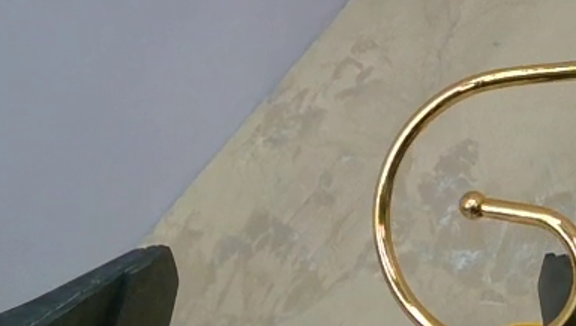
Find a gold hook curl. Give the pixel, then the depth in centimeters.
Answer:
[479,277], 44.4 centimeters

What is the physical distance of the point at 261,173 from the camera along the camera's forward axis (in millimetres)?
576

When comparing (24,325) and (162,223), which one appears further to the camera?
(162,223)

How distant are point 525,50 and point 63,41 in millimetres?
331

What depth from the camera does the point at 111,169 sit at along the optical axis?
1.845 feet

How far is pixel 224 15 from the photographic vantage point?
1.707ft

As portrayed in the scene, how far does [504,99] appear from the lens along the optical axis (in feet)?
1.529

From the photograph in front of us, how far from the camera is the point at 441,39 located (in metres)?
0.509

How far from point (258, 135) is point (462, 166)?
197 millimetres

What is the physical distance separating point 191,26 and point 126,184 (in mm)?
155

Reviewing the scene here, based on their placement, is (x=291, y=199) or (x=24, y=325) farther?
(x=291, y=199)

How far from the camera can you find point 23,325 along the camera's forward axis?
0.318ft

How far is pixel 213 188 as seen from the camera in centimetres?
60.2

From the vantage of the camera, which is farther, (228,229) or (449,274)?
(228,229)

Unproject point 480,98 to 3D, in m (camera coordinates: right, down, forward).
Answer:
(0.148, -0.049, 0.477)

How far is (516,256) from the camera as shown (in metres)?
0.433

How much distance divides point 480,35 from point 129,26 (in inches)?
10.39

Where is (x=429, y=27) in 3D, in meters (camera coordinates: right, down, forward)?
(0.117, -0.111, 0.518)
